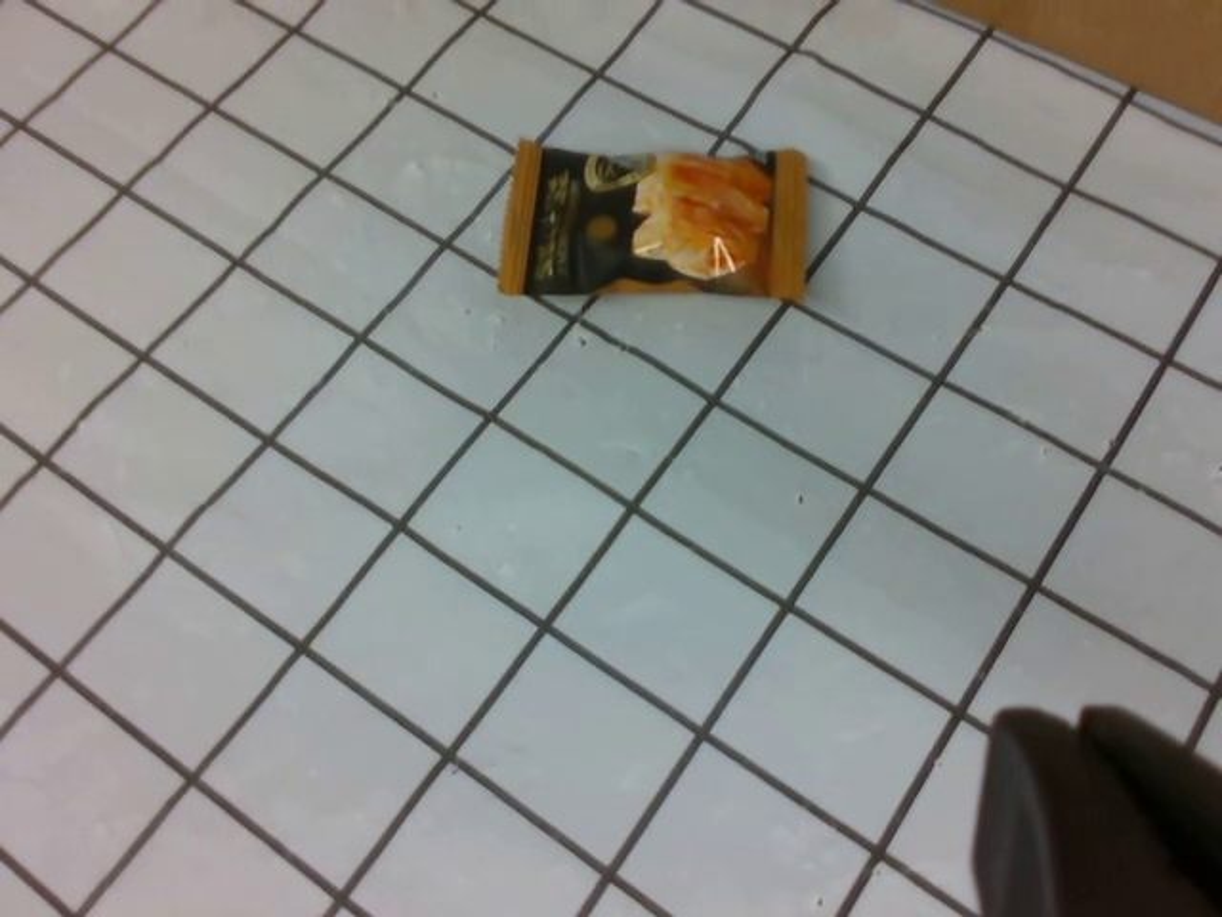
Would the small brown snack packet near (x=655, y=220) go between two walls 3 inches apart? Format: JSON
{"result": true}
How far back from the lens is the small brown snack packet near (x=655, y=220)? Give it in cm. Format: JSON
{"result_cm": 32}
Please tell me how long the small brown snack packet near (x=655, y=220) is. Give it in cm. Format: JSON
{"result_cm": 9}
